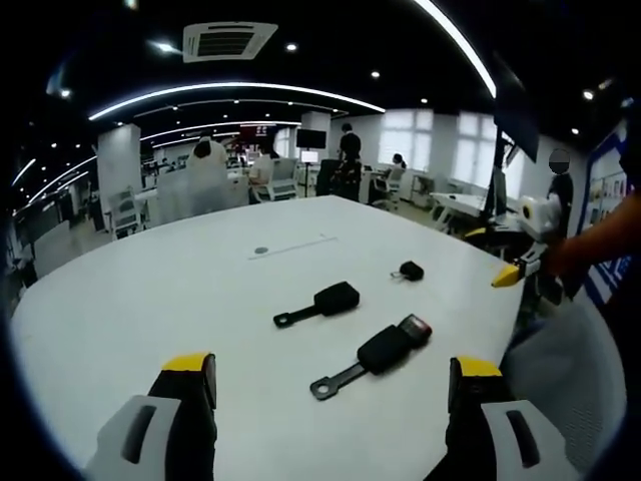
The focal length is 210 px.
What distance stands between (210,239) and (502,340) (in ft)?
2.90

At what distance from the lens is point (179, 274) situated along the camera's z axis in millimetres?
461

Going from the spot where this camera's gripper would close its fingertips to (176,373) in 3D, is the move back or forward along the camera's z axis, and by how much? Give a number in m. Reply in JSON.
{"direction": "back", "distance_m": 0.048}

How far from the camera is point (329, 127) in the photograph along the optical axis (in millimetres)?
5361

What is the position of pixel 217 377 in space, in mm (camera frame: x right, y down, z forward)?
(-163, 171, 239)

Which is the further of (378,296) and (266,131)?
(266,131)

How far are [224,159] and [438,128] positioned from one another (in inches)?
159.38

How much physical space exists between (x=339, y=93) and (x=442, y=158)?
8.916ft

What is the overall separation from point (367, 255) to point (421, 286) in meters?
0.19

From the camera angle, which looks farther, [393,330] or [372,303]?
[372,303]

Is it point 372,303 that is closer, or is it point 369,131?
point 372,303

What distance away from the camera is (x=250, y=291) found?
428 millimetres

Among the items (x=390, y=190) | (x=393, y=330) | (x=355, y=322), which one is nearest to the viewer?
(x=393, y=330)

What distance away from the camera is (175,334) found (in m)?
0.29

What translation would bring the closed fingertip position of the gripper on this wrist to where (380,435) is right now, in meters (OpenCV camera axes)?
(0.055, 0.153, 0.068)

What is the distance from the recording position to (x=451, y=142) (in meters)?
3.31

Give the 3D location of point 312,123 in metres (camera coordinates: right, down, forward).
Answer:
(-0.518, -3.835, 5.159)

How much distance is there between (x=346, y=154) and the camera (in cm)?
294.0

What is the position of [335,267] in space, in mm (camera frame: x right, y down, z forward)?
(10, 22, 536)

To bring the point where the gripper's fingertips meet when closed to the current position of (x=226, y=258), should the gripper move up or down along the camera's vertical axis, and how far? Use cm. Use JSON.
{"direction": "up", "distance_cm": 5.9}

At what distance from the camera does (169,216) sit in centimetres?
95.3

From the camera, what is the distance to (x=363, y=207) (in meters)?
1.12

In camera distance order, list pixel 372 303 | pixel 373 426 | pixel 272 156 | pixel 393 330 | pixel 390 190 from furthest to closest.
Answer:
1. pixel 390 190
2. pixel 272 156
3. pixel 372 303
4. pixel 393 330
5. pixel 373 426

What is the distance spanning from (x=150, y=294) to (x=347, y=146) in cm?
316.7

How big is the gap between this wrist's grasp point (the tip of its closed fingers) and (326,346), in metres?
0.21

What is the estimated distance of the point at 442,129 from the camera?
3.36 metres

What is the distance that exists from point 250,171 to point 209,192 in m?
1.75
